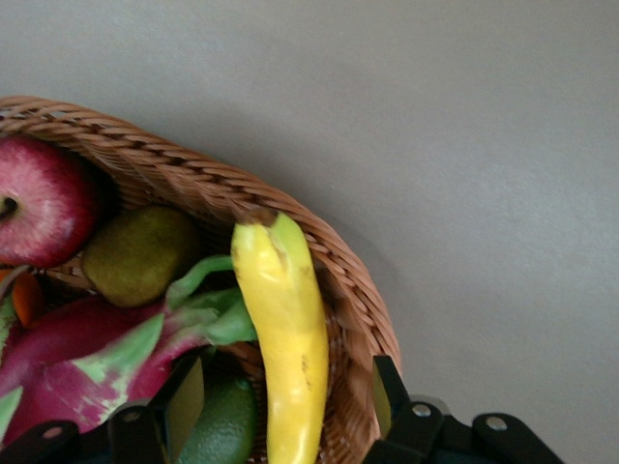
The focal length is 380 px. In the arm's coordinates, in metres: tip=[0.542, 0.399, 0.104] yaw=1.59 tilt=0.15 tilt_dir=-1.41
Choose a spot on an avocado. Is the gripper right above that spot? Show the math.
Avocado: pixel (218, 425)
Going straight down, the gripper lands at: (298, 343)
Offset right in the image: about -0.051 m
Offset up in the image: about -0.061 m
Image right, in the arm's axes = (cos(yaw), sin(yaw)) = (cos(1.59), sin(1.59)) = (-0.019, 1.000)
Image up, in the arm's axes = (-sin(yaw), cos(yaw)) = (-1.000, -0.019)
Move = offset right * image right + offset up * image up = -0.051 * (-0.019, 1.000) + (-0.061) * (-1.000, -0.019) = (0.062, -0.050) m
New position = tip + move = (0.542, 0.399) + (0.062, -0.050) = (0.604, 0.349) m
Length of the move = sqrt(0.062^2 + (-0.050)^2) = 0.080 m
Lined up (within 0.02 m)? 0.080 >= 0.02, so no
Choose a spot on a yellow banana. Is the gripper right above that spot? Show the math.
Yellow banana: pixel (285, 330)
Going straight down, the gripper lands at: (298, 343)
Offset right in the image: about -0.005 m
Offset up in the image: about 0.008 m
Image right, in the arm's axes = (cos(yaw), sin(yaw)) = (cos(1.59), sin(1.59)) = (-0.019, 1.000)
Image up, in the arm's axes = (-sin(yaw), cos(yaw)) = (-1.000, -0.019)
Move = offset right * image right + offset up * image up = -0.005 * (-0.019, 1.000) + 0.008 * (-1.000, -0.019) = (-0.008, -0.005) m
New position = tip + move = (0.542, 0.399) + (-0.008, -0.005) = (0.534, 0.394) m
Length of the move = sqrt((-0.008)^2 + (-0.005)^2) = 0.009 m
Lined up (within 0.02 m)? 0.009 < 0.02, so yes
